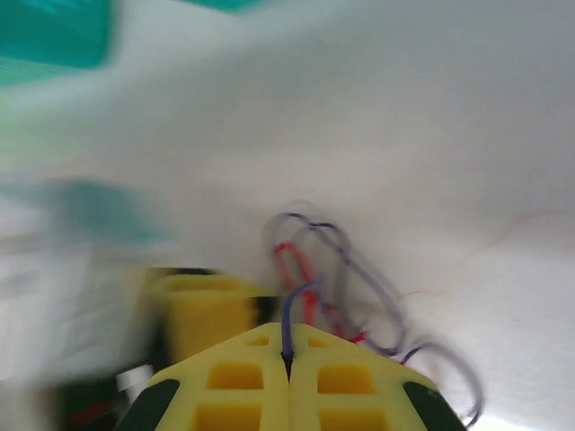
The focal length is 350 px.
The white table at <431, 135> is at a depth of 161 mm.
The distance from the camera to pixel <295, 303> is 197 mm.
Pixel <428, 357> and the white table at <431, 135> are 103 mm apart.
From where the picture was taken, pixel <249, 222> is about 214 mm away.
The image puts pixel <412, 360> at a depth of 166 mm.
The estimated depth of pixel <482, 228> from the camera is 151 mm.
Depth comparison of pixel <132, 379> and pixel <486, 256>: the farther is pixel <486, 256>.
